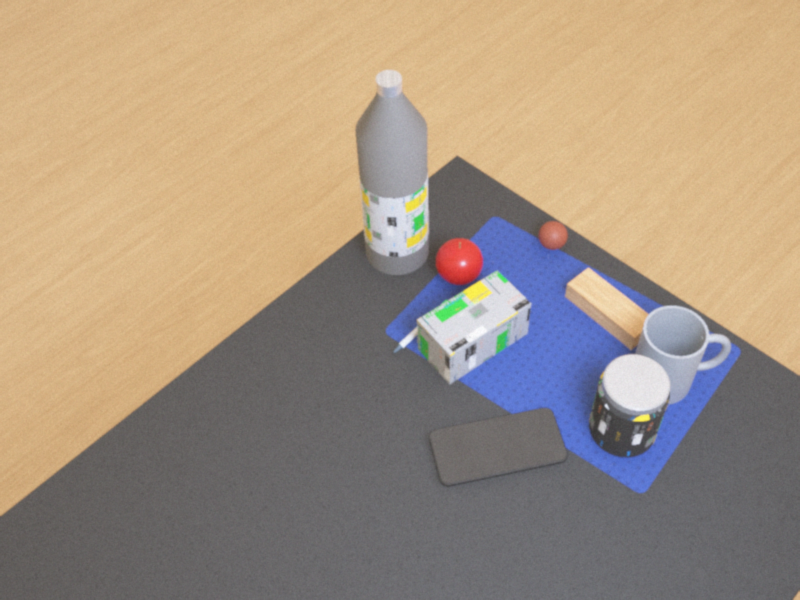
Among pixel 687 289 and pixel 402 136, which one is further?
pixel 687 289

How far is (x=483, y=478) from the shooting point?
1.16 metres

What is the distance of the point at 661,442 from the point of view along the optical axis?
1.19 m

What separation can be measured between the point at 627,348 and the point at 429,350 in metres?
0.26

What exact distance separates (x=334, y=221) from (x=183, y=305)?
43.9cm

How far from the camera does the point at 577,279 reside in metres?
1.30

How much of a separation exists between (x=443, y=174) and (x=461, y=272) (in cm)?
22.6

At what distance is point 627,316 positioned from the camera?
49.84 inches

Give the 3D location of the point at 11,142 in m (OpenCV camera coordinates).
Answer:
(-1.078, -0.437, 2.721)

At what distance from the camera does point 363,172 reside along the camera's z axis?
122.0 centimetres

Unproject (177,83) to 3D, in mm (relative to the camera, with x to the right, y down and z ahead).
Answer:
(-646, -629, 2848)

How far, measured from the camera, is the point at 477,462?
1170mm

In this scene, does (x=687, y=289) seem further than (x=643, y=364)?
Yes

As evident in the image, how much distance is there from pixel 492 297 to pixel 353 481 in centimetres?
28.8

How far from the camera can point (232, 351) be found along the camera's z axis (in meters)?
1.29

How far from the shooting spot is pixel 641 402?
109.1 centimetres

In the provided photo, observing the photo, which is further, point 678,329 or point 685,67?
point 685,67
